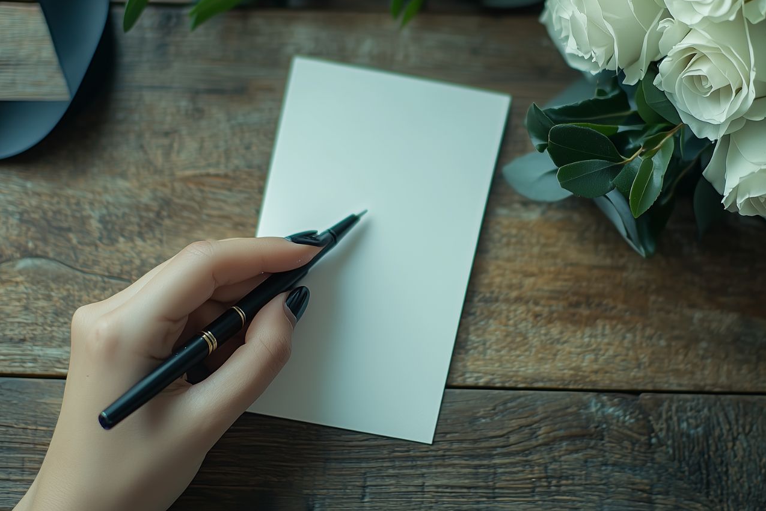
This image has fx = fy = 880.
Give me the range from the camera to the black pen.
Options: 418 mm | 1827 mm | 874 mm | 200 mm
418 mm
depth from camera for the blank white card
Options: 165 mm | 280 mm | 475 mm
475 mm
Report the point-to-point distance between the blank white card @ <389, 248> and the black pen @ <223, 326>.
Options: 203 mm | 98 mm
98 mm
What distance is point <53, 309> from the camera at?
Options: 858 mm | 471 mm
471 mm
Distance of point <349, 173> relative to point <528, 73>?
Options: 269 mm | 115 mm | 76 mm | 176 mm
115 mm
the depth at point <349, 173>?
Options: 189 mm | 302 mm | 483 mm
483 mm
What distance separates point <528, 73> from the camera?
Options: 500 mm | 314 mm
500 mm
